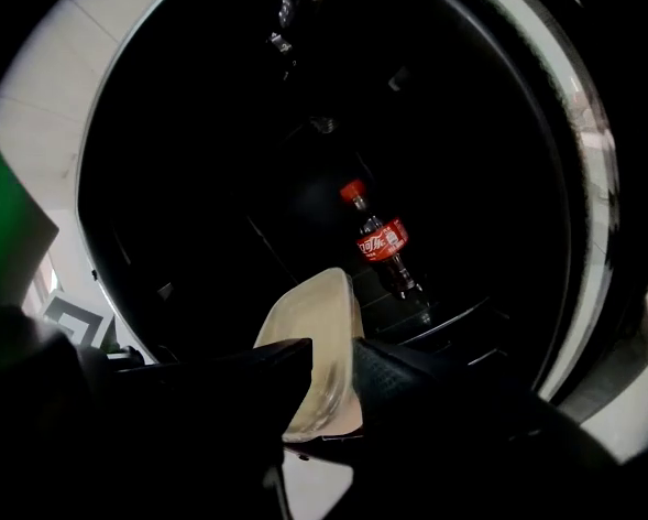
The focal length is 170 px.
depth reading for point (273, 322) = 7.5 inches.
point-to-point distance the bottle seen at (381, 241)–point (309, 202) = 9.1 inches.
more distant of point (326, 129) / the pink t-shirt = No pink t-shirt in this image.
